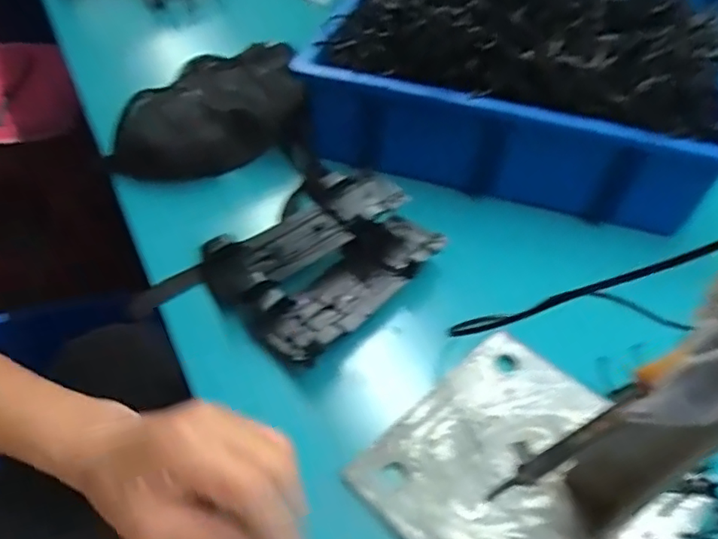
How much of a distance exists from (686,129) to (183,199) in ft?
1.706

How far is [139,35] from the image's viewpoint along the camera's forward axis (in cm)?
102.5

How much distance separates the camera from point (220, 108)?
1.984ft

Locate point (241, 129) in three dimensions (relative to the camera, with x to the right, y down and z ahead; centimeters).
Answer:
(-12.6, -14.8, 61.2)

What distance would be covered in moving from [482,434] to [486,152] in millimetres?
300

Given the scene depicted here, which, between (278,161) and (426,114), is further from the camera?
(278,161)

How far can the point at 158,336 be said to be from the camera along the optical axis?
0.480m

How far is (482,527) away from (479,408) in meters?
0.093

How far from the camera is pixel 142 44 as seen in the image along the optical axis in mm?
1038

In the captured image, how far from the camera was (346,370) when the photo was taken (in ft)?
1.527

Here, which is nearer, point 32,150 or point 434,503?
point 434,503

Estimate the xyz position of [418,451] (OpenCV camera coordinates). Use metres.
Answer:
(0.044, 0.135, 0.406)

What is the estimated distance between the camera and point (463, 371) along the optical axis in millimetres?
460

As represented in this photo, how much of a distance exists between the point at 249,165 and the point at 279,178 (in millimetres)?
39

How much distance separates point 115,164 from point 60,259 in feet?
1.760

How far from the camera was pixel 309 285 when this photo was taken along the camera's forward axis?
0.511 metres

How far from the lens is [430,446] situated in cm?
40.9

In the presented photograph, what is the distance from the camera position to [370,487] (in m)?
0.387

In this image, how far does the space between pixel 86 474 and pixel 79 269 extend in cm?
90.3

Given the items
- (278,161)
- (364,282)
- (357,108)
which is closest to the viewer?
(364,282)

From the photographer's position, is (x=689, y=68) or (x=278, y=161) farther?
(x=278, y=161)

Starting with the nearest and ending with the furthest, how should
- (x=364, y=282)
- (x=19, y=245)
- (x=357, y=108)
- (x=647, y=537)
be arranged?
(x=647, y=537) → (x=364, y=282) → (x=357, y=108) → (x=19, y=245)

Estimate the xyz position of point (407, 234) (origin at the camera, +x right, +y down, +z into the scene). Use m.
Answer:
(0.047, -0.033, 0.552)
